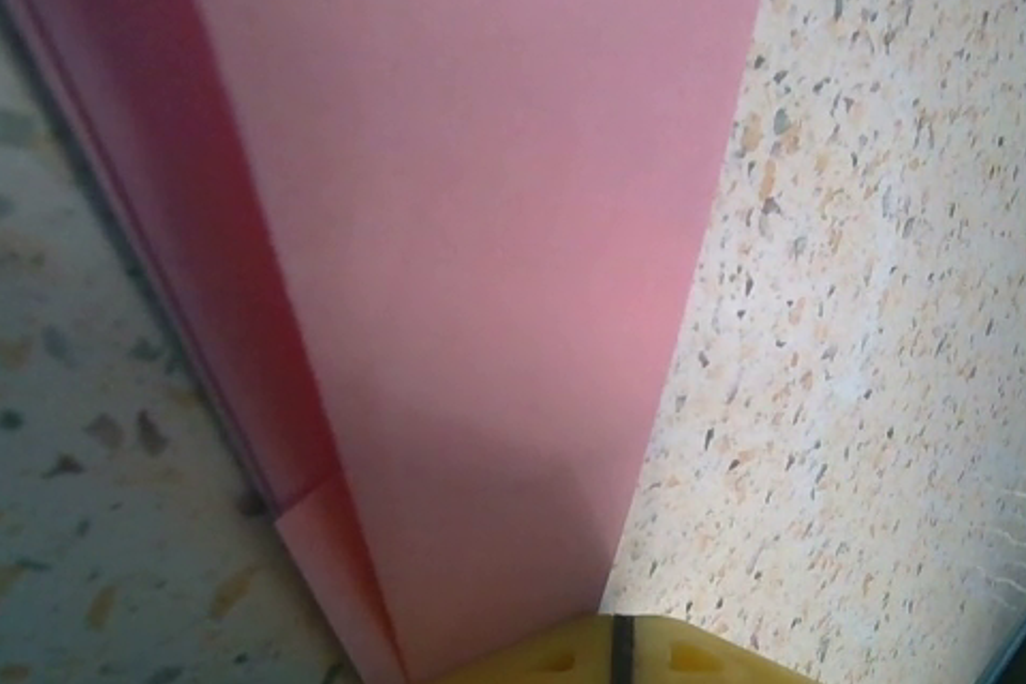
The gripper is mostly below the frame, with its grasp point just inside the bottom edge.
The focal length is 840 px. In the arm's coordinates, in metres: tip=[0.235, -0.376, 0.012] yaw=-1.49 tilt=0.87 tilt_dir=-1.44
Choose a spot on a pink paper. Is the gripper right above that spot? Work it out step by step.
Pink paper: pixel (484, 43)
Where the gripper would land: (596, 648)
Offset right in the image ≈ -0.014 m
Offset up in the image ≈ 0.066 m
Image right, in the arm's axes = (cos(yaw), sin(yaw)) = (cos(-1.49), sin(-1.49)) = (0.081, -0.997)
Image up, in the arm's axes = (-sin(yaw), cos(yaw)) = (0.997, 0.081)
Move = offset right × image right + offset up × image up = -0.014 × (0.081, -0.997) + 0.066 × (0.997, 0.081) = (0.065, 0.019) m
Goal = tip + move = (0.235, -0.376) + (0.065, 0.019) = (0.300, -0.357) m
Distance to move = √(0.065² + 0.019²) = 0.068 m
Lined up (within 0.02 m)? 0.068 ≥ 0.02, so no
